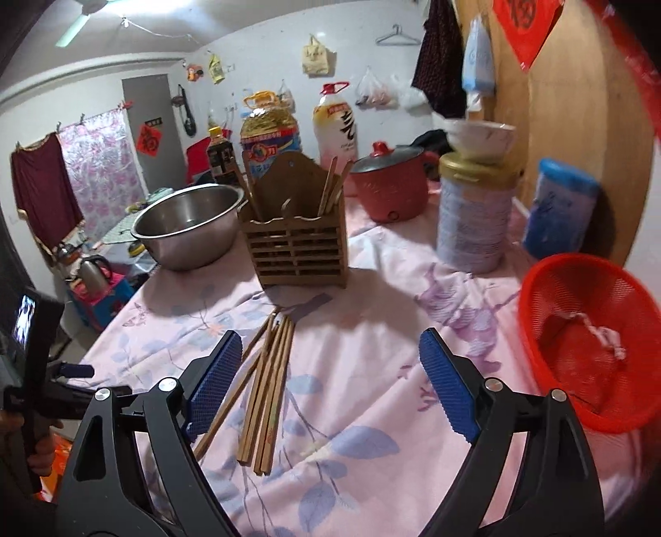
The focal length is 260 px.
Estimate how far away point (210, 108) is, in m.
2.408
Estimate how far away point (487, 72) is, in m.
0.575
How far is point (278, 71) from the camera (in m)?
2.071
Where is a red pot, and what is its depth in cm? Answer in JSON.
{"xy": [391, 179], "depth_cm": 45.2}
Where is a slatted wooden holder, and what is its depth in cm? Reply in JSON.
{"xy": [299, 250], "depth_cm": 36.4}
